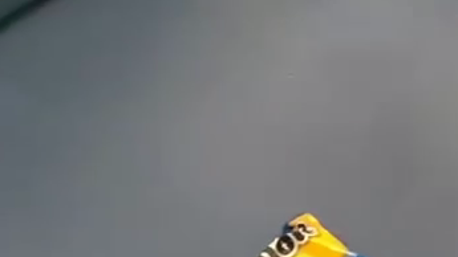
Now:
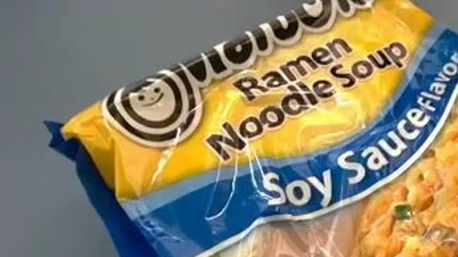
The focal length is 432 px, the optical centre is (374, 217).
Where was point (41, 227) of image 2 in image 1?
out of view
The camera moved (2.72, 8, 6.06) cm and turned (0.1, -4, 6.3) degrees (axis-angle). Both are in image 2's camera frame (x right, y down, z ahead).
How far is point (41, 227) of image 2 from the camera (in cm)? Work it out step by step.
In image 1: out of view, so can't triangulate
Depth ≈ 12.9 cm
